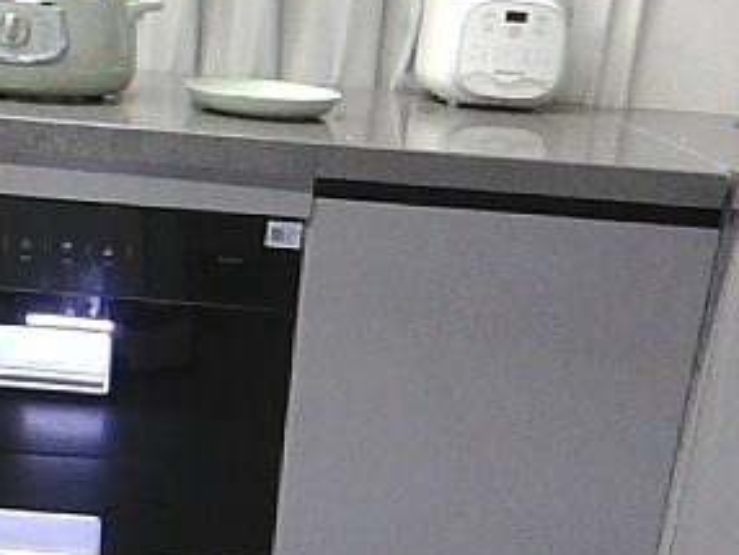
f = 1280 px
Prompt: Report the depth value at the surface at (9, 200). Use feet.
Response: 4.6 feet.

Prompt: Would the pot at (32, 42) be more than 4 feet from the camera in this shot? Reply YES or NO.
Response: YES.

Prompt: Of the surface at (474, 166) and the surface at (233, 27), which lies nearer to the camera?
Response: The surface at (474, 166).

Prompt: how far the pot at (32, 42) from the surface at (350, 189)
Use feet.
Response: 1.5 feet.

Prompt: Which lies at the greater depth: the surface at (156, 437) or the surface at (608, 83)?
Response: The surface at (608, 83).

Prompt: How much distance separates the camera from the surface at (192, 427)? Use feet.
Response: 4.9 feet.

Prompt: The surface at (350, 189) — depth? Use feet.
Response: 4.8 feet.

